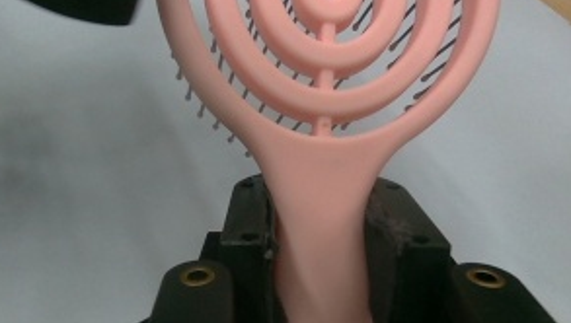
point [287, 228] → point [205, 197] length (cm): 14.7
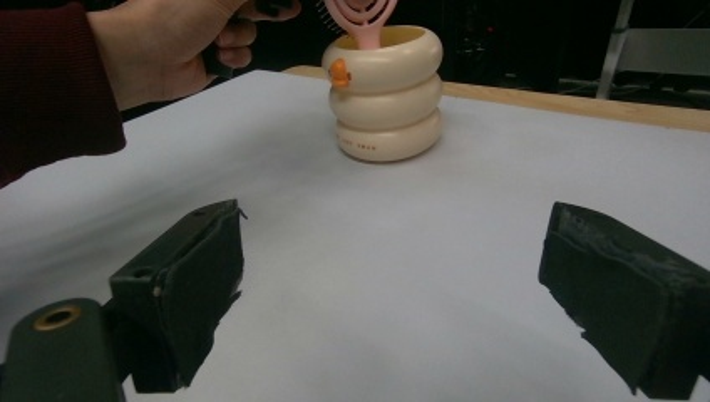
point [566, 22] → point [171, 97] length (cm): 159.8
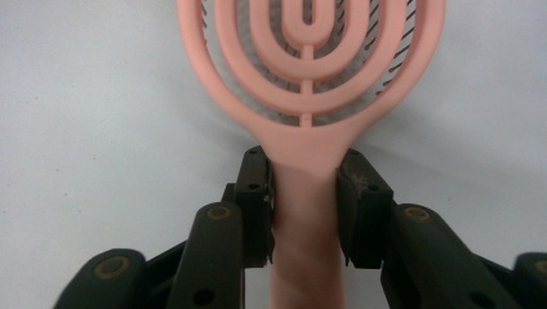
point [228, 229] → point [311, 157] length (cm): 3.1
